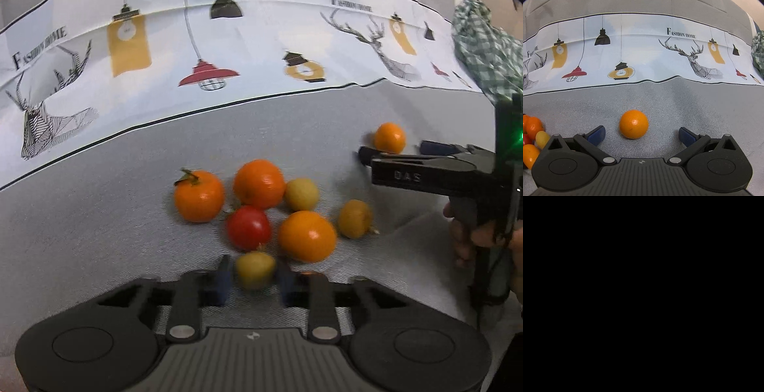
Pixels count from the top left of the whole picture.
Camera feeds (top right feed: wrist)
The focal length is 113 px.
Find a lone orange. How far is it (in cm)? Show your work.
Pixel: (633, 124)
Edges: (633, 109), (633, 139)
Size in the image = 139 − 109 = 30 px
Actual size ≈ 3.7 cm
Distance from the camera = focal length × actual size ÷ size in the image = 113 × 3.7 ÷ 30 = 13.9 cm
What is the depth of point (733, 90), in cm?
24.1
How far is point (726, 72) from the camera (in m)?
0.321
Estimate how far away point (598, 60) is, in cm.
30.9
